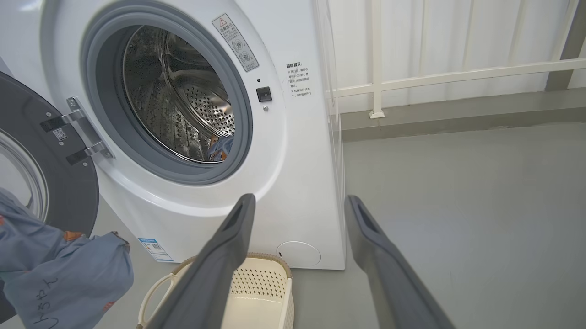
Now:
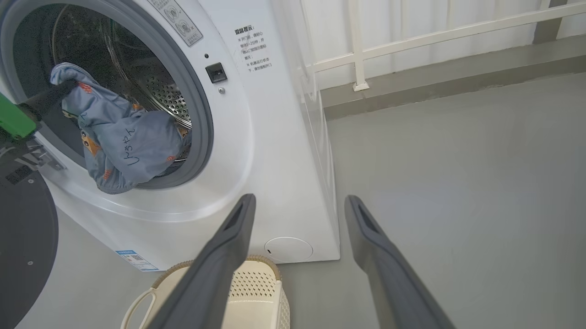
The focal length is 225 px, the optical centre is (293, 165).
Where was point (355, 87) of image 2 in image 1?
[371, 115]
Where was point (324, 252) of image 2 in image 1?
[331, 261]
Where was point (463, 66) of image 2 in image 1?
[475, 106]
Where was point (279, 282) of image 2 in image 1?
[290, 282]
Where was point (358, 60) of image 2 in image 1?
[376, 90]
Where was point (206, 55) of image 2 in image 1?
[258, 80]
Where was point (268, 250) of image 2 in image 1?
[279, 253]
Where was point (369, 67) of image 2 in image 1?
[386, 98]
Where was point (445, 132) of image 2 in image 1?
[453, 165]
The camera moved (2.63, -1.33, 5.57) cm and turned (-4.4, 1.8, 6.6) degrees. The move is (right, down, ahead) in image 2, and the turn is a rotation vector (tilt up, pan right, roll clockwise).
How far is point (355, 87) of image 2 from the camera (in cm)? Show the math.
In image 1: (371, 115)
Lens distortion: small
Corrected for the turn = (371, 115) rotated by (4.4, -1.8, -6.6) degrees = (357, 89)
Shift in x = 357 - 355 = 2 px, too small to triangulate
Estimated depth ≈ 102.3 cm
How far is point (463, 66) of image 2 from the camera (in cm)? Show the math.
In image 1: (475, 106)
Lens distortion: small
Corrected for the turn = (475, 106) rotated by (4.4, -1.8, -6.6) degrees = (459, 68)
Shift in x = 459 - 463 = -4 px, too small to triangulate
Estimated depth ≈ 95.1 cm
